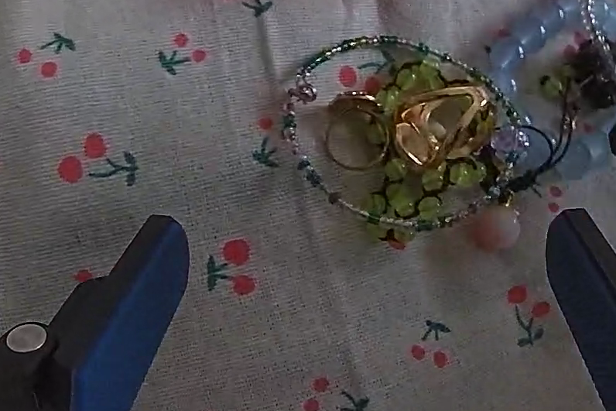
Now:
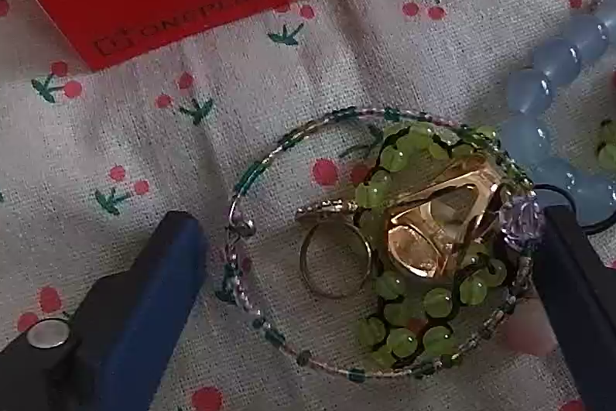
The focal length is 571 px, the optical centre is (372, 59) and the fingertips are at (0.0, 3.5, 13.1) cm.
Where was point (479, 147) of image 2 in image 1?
[472, 78]
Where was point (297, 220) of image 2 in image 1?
[330, 105]
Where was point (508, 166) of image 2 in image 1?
[494, 90]
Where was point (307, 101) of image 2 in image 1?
[341, 21]
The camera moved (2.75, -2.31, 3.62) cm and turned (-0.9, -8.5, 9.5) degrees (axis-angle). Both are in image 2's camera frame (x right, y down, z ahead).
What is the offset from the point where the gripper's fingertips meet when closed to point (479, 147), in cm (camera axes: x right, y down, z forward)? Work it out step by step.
Same point in image 1: (472, 78)
Lens distortion: small
With the camera's turn undone = (472, 78) rotated by (0.9, 8.5, -9.5) degrees = (563, 45)
Shift in y = 45 - 147 = -102 px
Pixels from centre = 45 - 59 = -14 px
Depth = (focal length · move down - pixels from centre · move ahead) / shift = (571 · (-2.31) - (-14) · 3.62) / (-102) = (-1319.01 - (-50.68)) / (-102) = -1268.33 / (-102) = 12.4 cm
Right of the camera = (x - centre x) · depth / focal length = (479 - 372) · 12.4 / 571 = 2.3 cm
Down from the camera = (y - centre y) · depth / focal length = (147 - 59) · 12.4 / 571 = 1.9 cm
Offset = (right, down, depth) - fingertips = (2.3, 1.9, 12.4) - (0.0, 3.5, 13.1) = (2.3, -1.6, -0.7) cm
If I closed now, would that point be between the fingertips? maybe
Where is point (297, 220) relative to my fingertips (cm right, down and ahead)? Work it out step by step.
Same point in image 1: (330, 105)
Lens distortion: small
With the camera's turn undone = (330, 105) rotated by (0.9, 8.5, -9.5) degrees = (422, 95)
Shift in x = 422 - 297 = 125 px
Pixels from centre = 422 - 372 = 50 px
Depth = (focal length · move right - pixels from centre · move ahead) / shift = (571 · 2.75 - 50 · 3.62) / 125 = (1570.25 - 181) / 125 = 1389.25 / 125 = 11.1 cm
Right of the camera = (x - centre x) · depth / focal length = (297 - 372) · 11.1 / 571 = -1.5 cm
Down from the camera = (y - centre y) · depth / focal length = (220 - 59) · 11.1 / 571 = 3.1 cm
Offset = (right, down, depth) - fingertips = (-1.5, 3.1, 11.1) - (0.0, 3.5, 13.1) = (-1.5, -0.4, -2.0) cm
If I closed now, would that point be between the fingertips? yes
